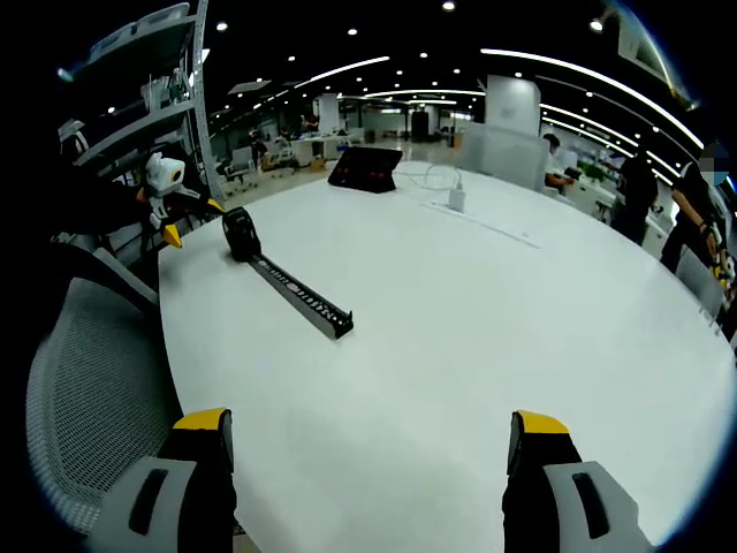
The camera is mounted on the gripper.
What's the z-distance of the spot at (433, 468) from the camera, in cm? 14 centimeters.
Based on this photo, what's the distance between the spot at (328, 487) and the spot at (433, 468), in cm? 8 centimeters.
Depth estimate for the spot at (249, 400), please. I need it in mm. 190 millimeters.
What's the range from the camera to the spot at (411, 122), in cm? 469 centimeters.
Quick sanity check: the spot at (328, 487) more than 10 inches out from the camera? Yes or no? No.
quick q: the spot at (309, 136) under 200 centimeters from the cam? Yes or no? No.
